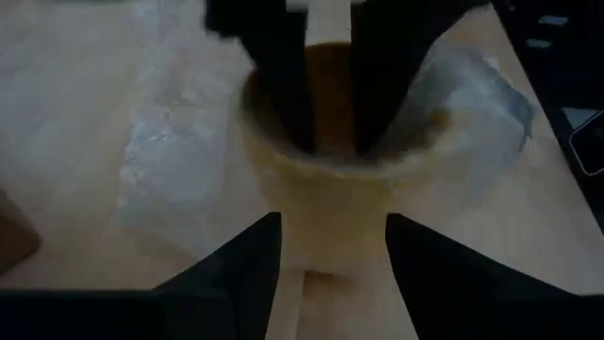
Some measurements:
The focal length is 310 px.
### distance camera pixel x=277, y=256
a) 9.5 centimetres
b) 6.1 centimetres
a

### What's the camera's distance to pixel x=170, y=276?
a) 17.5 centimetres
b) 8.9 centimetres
a

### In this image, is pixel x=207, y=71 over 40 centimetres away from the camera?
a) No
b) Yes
a

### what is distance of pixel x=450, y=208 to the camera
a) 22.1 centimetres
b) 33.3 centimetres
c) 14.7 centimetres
a

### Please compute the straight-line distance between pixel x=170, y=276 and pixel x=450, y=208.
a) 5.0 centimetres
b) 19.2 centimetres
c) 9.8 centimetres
b

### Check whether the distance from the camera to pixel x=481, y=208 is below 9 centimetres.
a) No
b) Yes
a

